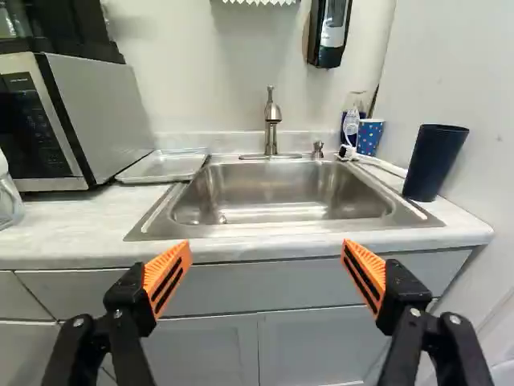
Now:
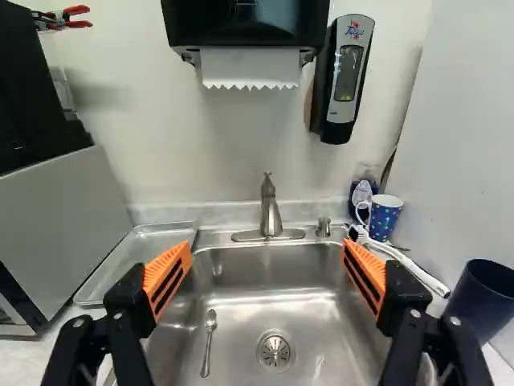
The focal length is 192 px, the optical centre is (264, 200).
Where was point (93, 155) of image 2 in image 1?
[126, 72]
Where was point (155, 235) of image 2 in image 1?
[171, 158]
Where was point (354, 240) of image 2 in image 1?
[343, 155]
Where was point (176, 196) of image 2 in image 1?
[190, 124]
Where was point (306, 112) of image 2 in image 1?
[303, 44]
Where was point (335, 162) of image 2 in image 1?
[328, 96]
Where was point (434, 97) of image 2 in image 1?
[407, 22]
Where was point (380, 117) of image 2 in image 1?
[367, 50]
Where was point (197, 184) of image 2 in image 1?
[209, 113]
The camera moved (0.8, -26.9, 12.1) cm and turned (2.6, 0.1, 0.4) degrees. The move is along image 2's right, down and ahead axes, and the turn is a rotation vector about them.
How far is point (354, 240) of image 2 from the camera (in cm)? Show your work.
Same point in image 1: (343, 155)
Lens distortion: small
Corrected for the turn = (343, 155) rotated by (-2.6, -0.1, -0.4) degrees = (342, 164)
Disparity in y = 164 - 240 = -76 px
Pixels from centre = 164 - 200 = -36 px
Depth = (focal length * move down - pixels from centre * move ahead) / disparity = (192 * (-26.9) - (-36) * 12.1) / (-76) = (-5164.8 - (-435.6)) / (-76) = -4729.2 / (-76) = 62.2 cm
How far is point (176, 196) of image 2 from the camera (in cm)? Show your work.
Same point in image 1: (190, 124)
Lens distortion: small
Corrected for the turn = (190, 124) rotated by (-2.6, -0.1, -0.4) degrees = (190, 134)
Disparity in y = 134 - 196 = -62 px
Pixels from centre = 134 - 200 = -66 px
Depth = (focal length * move down - pixels from centre * move ahead) / disparity = (192 * (-26.9) - (-66) * 12.1) / (-62) = (-5164.8 - (-798.6)) / (-62) = -4366.2 / (-62) = 70.4 cm
